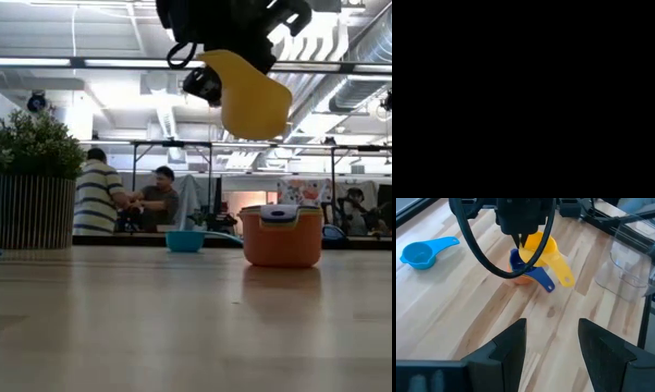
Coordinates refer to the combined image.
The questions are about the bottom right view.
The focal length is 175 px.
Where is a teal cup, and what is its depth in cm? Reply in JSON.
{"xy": [420, 252], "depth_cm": 43.6}
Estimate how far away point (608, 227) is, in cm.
65.1
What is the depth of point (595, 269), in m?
0.570
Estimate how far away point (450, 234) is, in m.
0.498
